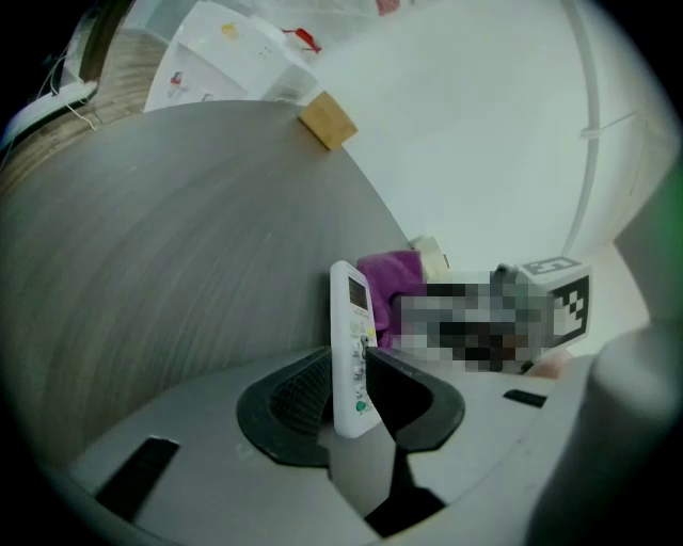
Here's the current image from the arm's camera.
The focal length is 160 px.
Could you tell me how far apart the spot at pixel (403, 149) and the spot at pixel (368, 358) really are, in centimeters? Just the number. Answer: 68
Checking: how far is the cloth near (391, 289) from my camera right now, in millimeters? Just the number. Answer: 162
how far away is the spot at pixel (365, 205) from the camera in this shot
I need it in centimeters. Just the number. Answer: 37
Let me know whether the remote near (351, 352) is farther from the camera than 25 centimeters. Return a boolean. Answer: False
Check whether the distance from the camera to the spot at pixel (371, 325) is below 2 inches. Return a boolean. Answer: False
